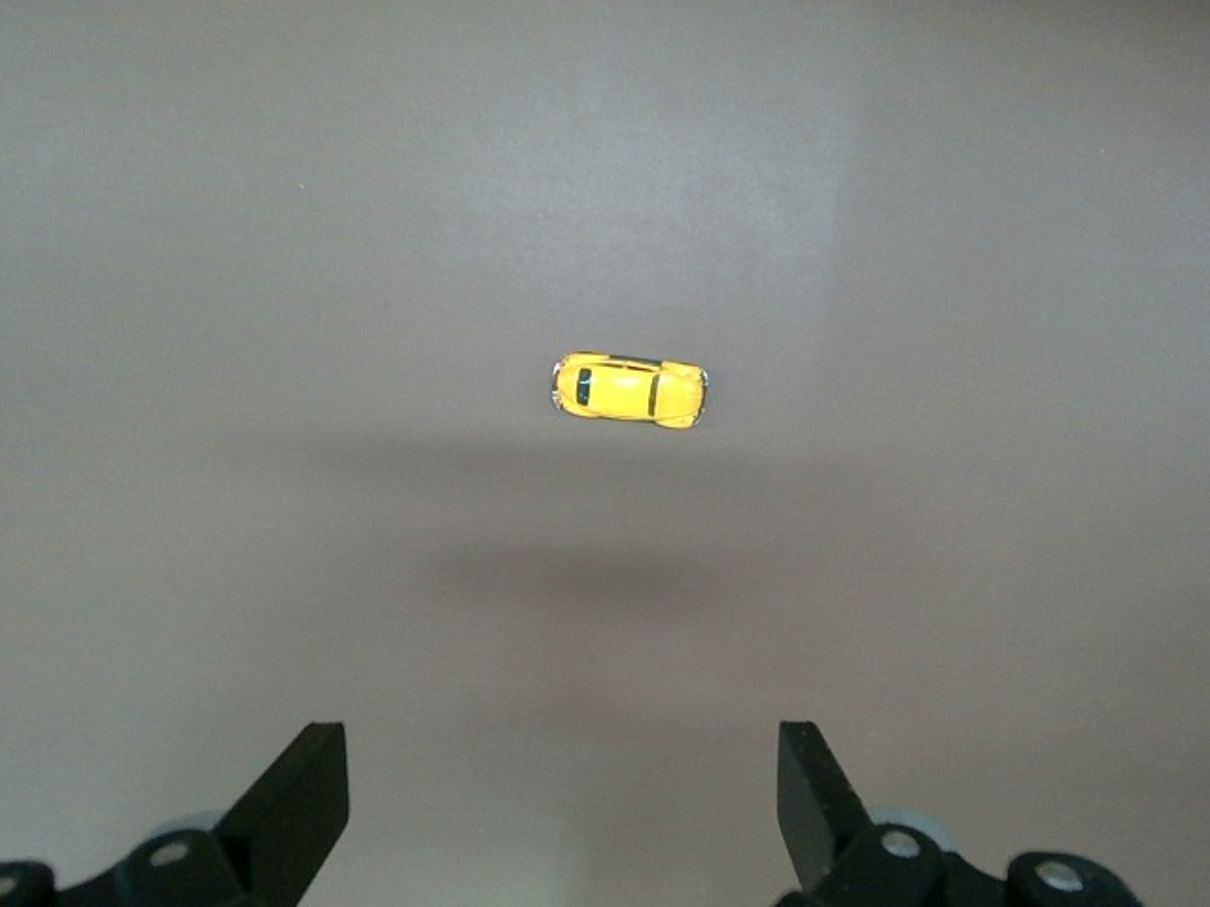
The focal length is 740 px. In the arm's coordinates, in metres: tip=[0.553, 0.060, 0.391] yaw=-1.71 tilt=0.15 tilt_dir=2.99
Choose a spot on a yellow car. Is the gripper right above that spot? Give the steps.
Yellow car: pixel (594, 386)
Where the gripper would land: (597, 419)
Error right in the image ≈ -0.001 m
Error up in the image ≈ 0.029 m
Image right, in the arm's axes = (cos(yaw), sin(yaw)) = (cos(-1.71), sin(-1.71)) = (-0.139, -0.990)
Image up, in the arm's axes = (-sin(yaw), cos(yaw)) = (0.990, -0.139)
Move = error right × image right + error up × image up = -0.001 × (-0.139, -0.990) + 0.029 × (0.990, -0.139) = (0.029, -0.003) m
Target = tip + move = (0.553, 0.060) + (0.029, -0.003) = (0.582, 0.057) m
Distance to move = √(0.029² + (-0.003)²) = 0.029 m
Lined up (within 0.02 m)? 0.029 ≥ 0.02, so no
